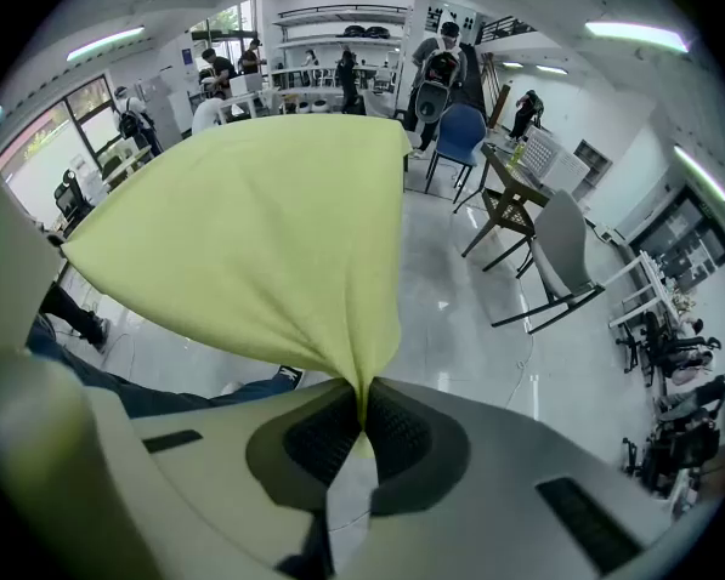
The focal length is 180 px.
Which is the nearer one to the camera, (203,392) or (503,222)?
(203,392)

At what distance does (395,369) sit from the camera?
3.455 ft

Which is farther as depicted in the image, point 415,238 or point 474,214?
point 474,214

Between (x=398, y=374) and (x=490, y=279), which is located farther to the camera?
(x=490, y=279)

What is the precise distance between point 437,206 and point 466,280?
92.3 centimetres

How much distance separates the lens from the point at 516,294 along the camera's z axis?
4.589 ft

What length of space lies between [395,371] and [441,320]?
0.482 m

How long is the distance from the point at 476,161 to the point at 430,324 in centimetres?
173.3

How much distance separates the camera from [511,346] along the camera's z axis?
117.4cm

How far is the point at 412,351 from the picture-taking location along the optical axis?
1112mm

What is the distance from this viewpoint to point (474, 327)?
4.023 feet

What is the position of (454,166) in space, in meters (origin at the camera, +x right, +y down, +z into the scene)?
(1.443, -1.922, 2.403)

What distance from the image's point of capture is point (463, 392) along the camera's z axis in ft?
3.315

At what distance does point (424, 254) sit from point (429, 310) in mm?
498

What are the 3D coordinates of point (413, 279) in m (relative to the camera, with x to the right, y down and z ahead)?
(0.382, -0.077, 1.358)

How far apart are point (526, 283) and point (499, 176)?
3.631 feet

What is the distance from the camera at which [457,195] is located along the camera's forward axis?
6.018ft

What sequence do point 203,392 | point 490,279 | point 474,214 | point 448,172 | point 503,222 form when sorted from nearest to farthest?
point 203,392, point 503,222, point 490,279, point 474,214, point 448,172

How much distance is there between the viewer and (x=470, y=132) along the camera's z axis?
56.97 inches

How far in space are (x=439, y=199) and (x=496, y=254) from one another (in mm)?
864

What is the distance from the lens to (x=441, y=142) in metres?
1.594

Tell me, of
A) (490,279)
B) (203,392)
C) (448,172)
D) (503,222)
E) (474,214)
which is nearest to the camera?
(203,392)

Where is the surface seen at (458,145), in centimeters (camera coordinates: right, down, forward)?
(106.3, -160.2, 160.0)
